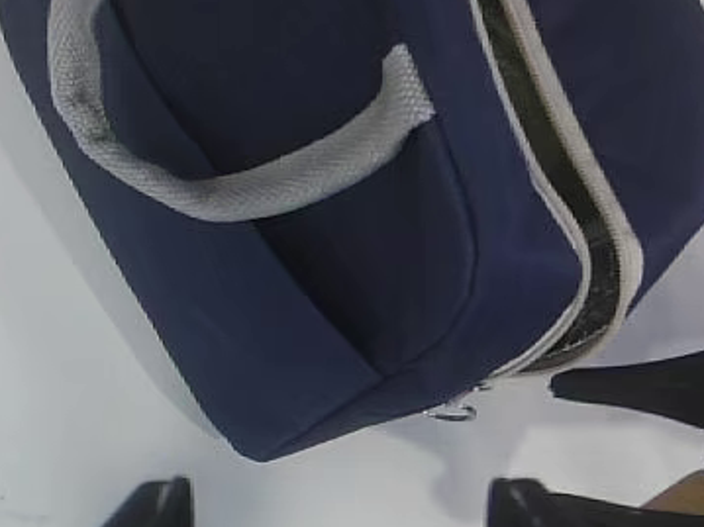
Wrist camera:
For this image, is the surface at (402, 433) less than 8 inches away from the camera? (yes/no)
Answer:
No
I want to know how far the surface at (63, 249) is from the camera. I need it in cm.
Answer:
Approx. 34.8 centimeters
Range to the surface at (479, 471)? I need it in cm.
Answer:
Approx. 42.9 centimeters
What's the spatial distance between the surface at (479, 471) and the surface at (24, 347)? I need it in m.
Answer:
Approx. 0.205 meters
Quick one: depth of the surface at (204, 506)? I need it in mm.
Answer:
Approx. 364 millimeters
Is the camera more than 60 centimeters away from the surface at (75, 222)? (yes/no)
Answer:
No
